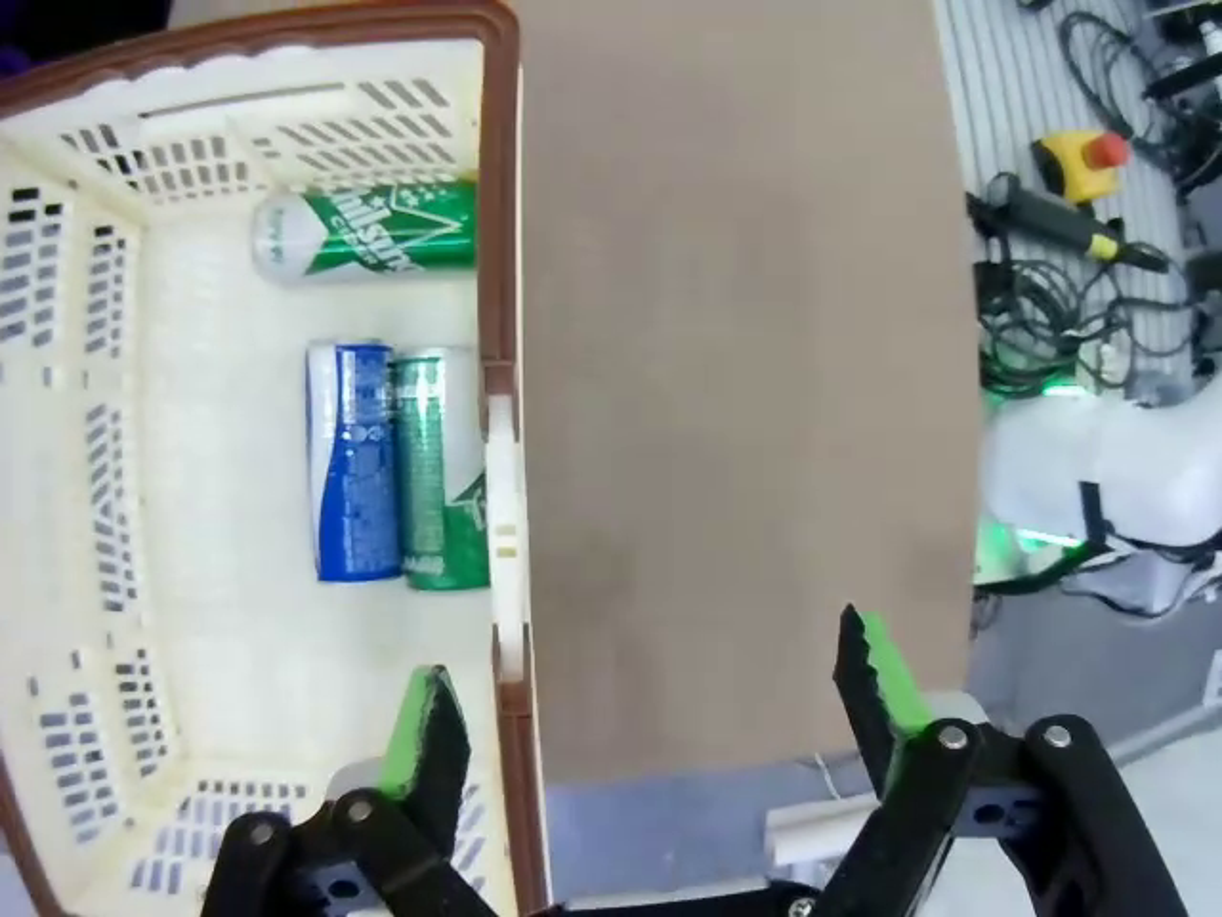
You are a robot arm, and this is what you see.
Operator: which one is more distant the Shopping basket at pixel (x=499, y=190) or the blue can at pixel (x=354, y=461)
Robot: The blue can.
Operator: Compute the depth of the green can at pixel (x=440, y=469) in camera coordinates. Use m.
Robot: 0.363 m.
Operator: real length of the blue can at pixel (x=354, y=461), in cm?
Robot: 12.6 cm.
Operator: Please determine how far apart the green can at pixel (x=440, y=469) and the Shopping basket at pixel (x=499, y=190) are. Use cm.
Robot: 18.8 cm.
